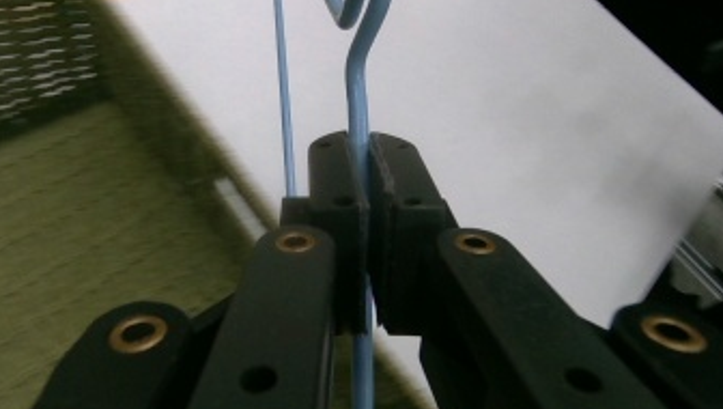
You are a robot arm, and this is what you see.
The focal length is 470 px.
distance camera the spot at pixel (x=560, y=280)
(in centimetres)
41.8
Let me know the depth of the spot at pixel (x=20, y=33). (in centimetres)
27.2
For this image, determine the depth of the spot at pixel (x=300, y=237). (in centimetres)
8.2
